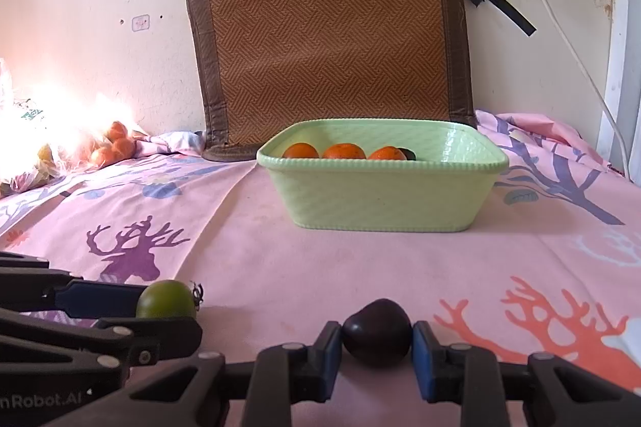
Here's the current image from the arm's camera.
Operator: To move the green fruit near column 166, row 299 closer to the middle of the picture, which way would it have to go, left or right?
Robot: right
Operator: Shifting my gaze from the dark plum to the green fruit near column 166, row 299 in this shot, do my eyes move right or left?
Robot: left
